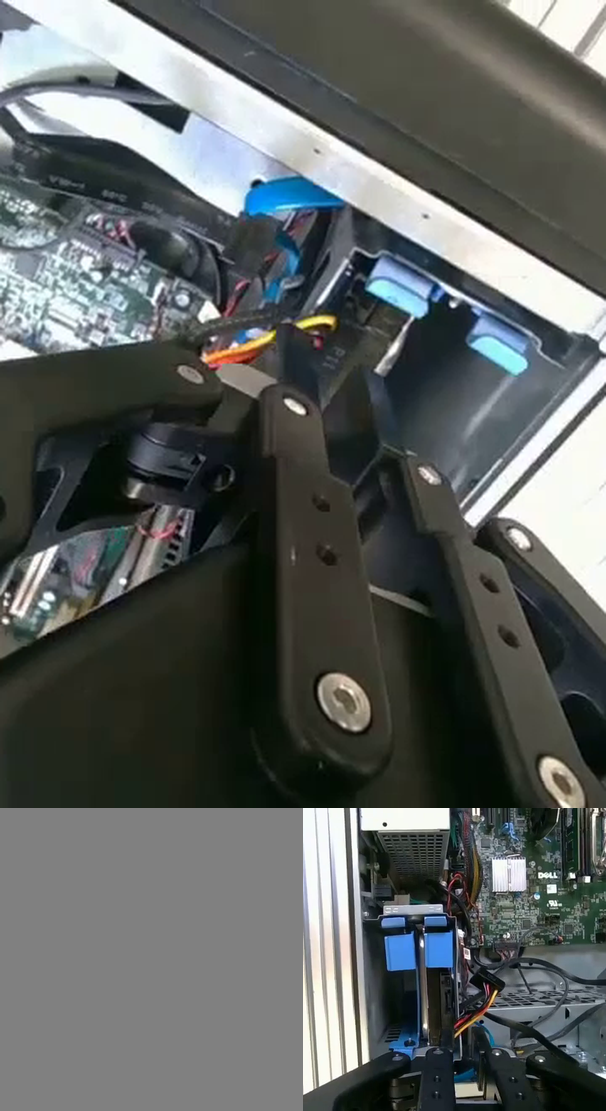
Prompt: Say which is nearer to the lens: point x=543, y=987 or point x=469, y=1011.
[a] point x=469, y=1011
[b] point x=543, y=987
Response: [a] point x=469, y=1011

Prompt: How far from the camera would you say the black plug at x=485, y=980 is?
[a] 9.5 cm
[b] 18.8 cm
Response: [b] 18.8 cm

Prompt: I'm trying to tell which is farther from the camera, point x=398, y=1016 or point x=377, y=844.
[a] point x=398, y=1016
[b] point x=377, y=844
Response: [a] point x=398, y=1016

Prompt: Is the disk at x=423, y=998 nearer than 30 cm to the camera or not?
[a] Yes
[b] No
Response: [a] Yes

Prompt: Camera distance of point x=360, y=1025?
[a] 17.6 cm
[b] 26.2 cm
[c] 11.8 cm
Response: [a] 17.6 cm

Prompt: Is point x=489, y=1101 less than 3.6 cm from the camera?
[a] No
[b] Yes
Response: [a] No

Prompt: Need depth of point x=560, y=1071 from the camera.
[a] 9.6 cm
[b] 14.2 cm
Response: [a] 9.6 cm

